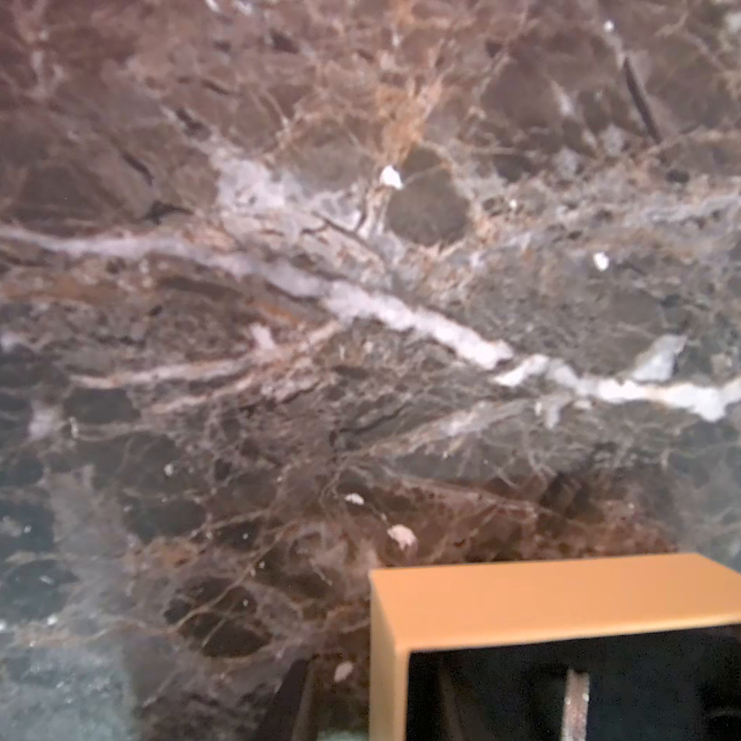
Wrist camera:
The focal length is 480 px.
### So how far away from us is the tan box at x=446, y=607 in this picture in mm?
85

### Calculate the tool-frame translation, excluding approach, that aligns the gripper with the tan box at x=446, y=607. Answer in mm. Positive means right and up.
(+13, +21)

